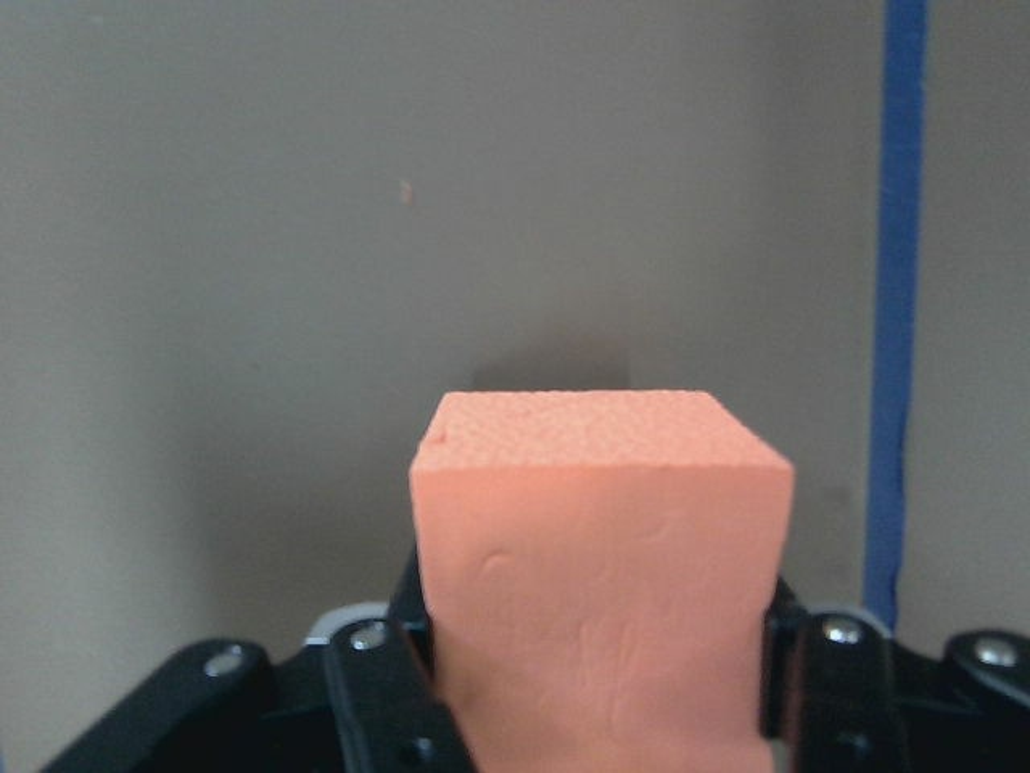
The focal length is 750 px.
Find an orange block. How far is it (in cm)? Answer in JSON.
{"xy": [602, 530], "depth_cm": 11.9}
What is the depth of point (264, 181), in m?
0.177
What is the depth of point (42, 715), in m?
0.200
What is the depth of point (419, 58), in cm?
17.2
